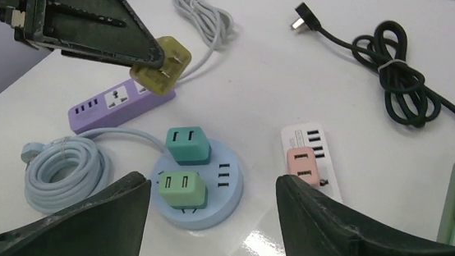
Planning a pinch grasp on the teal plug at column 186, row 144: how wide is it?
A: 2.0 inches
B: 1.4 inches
A
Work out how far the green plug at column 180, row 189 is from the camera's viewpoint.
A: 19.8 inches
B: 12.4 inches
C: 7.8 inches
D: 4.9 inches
B
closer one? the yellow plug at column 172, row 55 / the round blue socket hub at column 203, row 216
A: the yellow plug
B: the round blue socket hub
A
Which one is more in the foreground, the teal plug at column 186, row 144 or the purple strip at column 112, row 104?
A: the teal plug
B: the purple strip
A
